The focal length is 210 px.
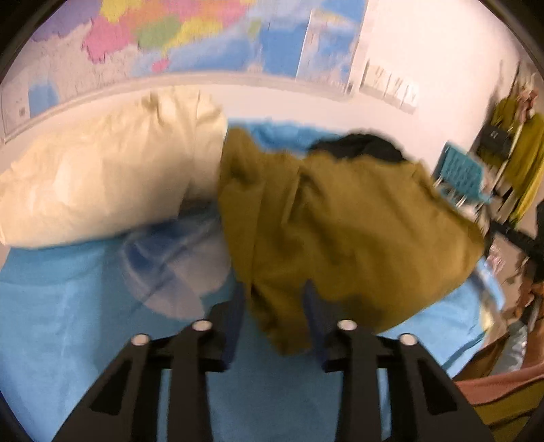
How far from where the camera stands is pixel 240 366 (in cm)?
14.4

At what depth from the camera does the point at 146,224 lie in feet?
0.648

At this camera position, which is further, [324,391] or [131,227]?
[131,227]

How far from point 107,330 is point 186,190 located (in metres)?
0.161

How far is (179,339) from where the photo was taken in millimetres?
67

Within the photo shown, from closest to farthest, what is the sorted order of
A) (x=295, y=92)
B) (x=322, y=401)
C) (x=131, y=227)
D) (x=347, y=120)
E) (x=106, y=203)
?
1. (x=322, y=401)
2. (x=106, y=203)
3. (x=131, y=227)
4. (x=295, y=92)
5. (x=347, y=120)

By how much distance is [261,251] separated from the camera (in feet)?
0.575

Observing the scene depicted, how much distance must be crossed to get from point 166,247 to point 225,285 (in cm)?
7.9

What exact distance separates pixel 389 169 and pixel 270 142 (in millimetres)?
253

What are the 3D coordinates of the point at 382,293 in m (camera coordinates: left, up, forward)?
(-0.090, -0.047, 0.148)

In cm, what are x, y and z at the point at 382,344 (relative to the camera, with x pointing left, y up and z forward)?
(-4.4, -4.3, 6.7)

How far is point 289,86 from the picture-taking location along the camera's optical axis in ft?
1.216

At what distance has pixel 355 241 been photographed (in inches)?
6.98

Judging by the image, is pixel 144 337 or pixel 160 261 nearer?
pixel 144 337

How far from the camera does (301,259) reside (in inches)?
6.47

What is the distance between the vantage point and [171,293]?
17.5 cm

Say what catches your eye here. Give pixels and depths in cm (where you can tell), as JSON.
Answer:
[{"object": "cream pillow", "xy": [101, 176], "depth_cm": 15.1}, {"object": "light blue sheet", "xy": [78, 326]}, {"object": "wall map", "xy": [204, 37]}, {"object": "olive-green garment", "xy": [346, 231], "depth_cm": 18.4}]

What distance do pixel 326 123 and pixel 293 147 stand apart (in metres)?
0.123
